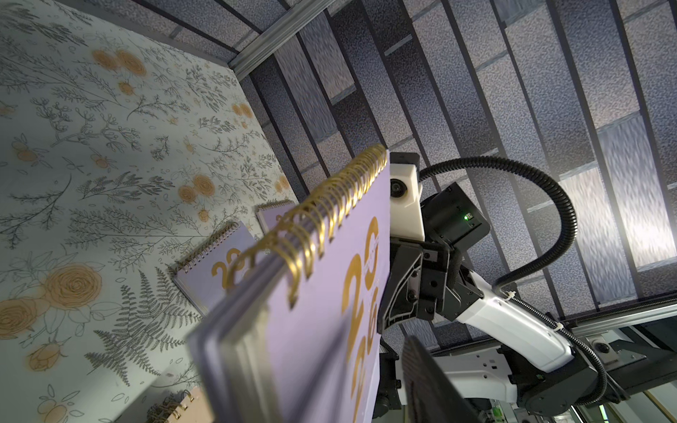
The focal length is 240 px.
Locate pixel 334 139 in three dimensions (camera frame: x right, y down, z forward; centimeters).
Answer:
(-0.9, -19.5, 70.2)

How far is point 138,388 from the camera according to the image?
0.826ft

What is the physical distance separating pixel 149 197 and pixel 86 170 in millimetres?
66

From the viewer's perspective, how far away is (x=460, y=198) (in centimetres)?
27.3

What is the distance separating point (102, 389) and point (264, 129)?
0.656 meters

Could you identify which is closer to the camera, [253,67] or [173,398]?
[173,398]

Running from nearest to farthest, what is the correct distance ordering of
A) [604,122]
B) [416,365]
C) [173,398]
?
[416,365], [173,398], [604,122]

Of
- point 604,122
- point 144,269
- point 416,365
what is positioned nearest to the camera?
point 416,365

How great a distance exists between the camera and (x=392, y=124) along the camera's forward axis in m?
0.651

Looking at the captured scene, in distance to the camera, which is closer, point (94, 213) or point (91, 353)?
point (91, 353)

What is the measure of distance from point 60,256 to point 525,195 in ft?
2.764

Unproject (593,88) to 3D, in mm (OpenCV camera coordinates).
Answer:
(565, -255, 521)

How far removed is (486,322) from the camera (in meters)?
0.313

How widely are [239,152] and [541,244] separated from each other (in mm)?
794

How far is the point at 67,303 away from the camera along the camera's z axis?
0.761ft

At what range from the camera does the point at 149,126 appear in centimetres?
37.3

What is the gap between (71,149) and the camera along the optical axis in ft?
0.915

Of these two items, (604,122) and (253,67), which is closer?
(604,122)

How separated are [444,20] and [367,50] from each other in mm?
189

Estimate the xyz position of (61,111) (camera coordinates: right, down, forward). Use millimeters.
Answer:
(-319, -109, 284)

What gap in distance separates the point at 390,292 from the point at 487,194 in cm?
57.2

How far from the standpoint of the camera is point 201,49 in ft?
1.957

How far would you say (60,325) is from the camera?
0.732 ft
